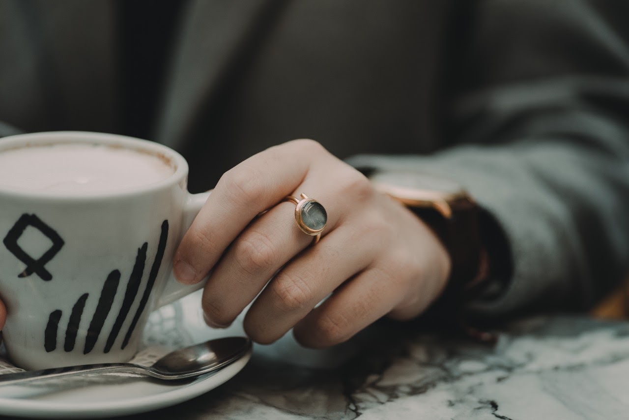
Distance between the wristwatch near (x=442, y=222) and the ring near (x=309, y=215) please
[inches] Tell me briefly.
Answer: Around 4.0 inches.
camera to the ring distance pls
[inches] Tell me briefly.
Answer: I'd estimate 12.4 inches.
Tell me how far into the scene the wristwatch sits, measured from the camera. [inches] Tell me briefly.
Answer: It's 15.6 inches away.
